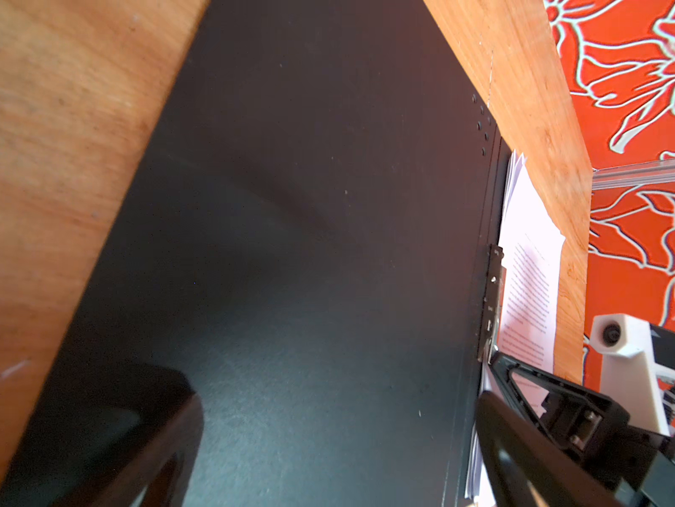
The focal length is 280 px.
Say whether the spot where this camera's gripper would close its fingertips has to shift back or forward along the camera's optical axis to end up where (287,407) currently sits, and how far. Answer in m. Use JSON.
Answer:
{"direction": "forward", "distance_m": 0.027}

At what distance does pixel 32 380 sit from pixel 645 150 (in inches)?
37.31

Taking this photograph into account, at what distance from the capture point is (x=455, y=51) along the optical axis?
0.723 feet

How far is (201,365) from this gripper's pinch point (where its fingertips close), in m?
0.047

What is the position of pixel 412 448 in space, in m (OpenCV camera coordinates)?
(0.048, 0.116, 0.186)

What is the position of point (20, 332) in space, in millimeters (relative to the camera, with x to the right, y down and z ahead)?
(-80, 19, 72)

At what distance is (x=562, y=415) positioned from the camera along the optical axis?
0.223 metres

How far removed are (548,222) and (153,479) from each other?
1.529 feet

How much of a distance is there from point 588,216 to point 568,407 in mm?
577

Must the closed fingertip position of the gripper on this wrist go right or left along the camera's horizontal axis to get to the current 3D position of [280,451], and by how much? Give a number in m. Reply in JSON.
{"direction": "left", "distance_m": 0.022}

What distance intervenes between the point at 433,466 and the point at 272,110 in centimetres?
23.2

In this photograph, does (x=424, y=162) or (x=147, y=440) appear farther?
(x=424, y=162)

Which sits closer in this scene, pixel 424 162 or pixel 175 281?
pixel 175 281

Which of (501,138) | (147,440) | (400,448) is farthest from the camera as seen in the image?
(501,138)

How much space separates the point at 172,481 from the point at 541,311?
0.420m

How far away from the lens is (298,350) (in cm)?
12.6

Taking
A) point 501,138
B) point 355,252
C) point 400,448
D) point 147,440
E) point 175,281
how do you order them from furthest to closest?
point 501,138
point 400,448
point 355,252
point 175,281
point 147,440

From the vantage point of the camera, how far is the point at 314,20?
129 millimetres

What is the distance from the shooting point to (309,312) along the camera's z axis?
0.426 ft

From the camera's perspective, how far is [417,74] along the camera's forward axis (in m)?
0.184

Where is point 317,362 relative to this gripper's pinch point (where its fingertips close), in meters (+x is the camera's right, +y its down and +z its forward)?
(-0.008, -0.001, 0.037)

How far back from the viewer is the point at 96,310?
0.081m

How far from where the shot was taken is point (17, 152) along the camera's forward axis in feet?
0.231

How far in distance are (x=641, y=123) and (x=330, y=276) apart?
769 millimetres

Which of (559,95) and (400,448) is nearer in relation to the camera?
(400,448)

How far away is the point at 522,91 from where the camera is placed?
331mm

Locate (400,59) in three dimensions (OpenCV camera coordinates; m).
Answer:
(0.039, -0.112, 0.172)
